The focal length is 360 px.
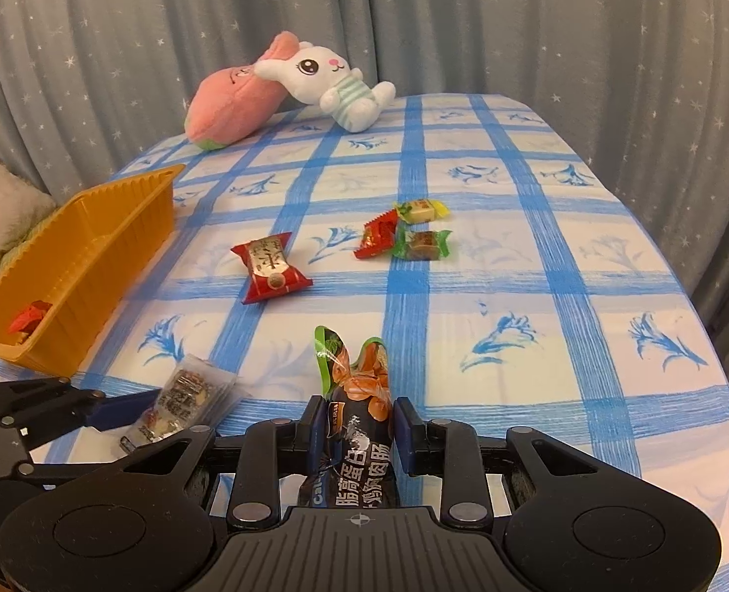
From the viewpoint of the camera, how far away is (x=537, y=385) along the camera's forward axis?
7.36 inches

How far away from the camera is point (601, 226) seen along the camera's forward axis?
0.284 meters

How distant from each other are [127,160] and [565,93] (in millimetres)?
1122

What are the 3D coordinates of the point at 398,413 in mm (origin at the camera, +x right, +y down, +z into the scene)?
(11, 40, 121)

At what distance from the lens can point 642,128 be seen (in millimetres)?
669

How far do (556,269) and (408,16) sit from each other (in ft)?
1.988

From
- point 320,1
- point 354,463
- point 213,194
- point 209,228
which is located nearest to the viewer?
point 354,463

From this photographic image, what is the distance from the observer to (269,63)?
1.449 ft

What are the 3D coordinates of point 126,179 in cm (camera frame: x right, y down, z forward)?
(-29.3, -14.9, 37.1)

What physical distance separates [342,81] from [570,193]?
13.30 inches

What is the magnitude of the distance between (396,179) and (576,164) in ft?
0.722

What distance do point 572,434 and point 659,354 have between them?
9.3cm

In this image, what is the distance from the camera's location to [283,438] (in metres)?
0.089

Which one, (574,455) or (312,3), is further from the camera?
(312,3)

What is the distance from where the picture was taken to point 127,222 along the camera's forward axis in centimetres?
27.4

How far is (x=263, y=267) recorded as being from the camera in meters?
0.255

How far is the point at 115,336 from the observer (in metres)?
0.263

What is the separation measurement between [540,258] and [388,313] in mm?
129

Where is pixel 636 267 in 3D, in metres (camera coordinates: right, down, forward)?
(0.222, -0.027, 0.241)

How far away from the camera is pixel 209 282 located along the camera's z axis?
0.295 meters

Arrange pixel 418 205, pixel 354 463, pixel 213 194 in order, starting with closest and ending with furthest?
1. pixel 354 463
2. pixel 418 205
3. pixel 213 194

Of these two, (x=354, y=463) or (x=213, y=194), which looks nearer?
(x=354, y=463)

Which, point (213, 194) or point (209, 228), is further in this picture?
point (213, 194)
